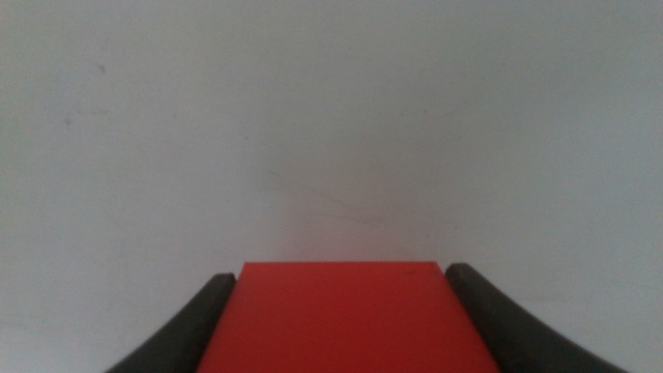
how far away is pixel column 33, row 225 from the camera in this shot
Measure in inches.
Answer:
5.9 inches.
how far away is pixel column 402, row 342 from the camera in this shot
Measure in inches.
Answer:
3.6 inches.
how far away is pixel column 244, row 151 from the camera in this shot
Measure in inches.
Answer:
5.7 inches.
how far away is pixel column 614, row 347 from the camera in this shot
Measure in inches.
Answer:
6.2 inches.
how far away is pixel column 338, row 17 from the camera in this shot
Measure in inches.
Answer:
5.4 inches.
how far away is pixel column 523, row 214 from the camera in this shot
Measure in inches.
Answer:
5.8 inches.
